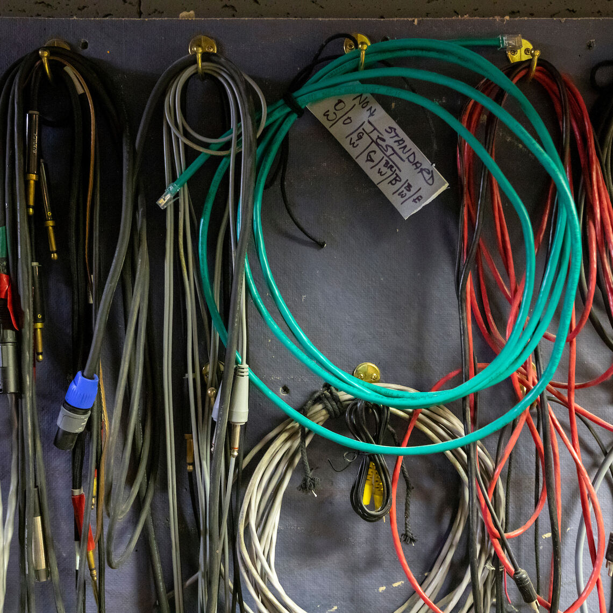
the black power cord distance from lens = 46 cm.
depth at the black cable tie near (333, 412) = 48 cm.
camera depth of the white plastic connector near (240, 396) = 43 cm.
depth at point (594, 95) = 49 cm.
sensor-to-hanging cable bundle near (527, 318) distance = 46 cm.
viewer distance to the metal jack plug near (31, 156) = 44 cm.
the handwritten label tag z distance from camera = 48 cm.
